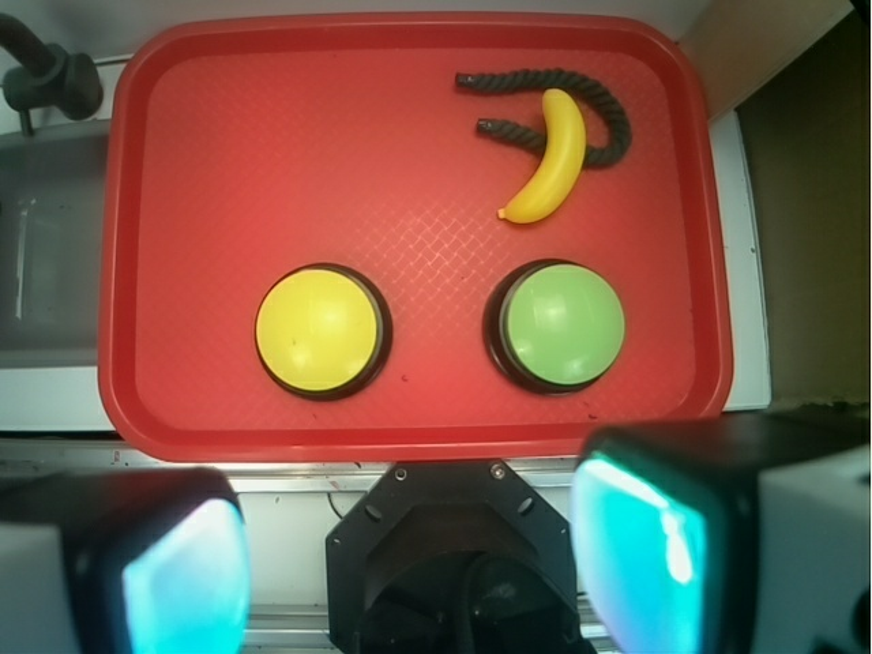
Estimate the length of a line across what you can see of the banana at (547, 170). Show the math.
Real span ≈ 8.2 cm
Edges: (527, 223), (574, 101)
Apparent span = √((574 - 527)² + (223 - 101)²) = 131 px
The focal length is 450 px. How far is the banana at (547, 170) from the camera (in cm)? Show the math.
Depth = focal length × real span / apparent span = 450 × 8.2 / 131 = 28.2 cm
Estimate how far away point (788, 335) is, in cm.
29.1
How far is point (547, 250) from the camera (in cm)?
30.5
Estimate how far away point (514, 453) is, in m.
0.28
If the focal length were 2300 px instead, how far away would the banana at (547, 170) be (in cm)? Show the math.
Depth = focal length × real span / apparent span = 2300 × 8.2 / 131 = 144.0 cm
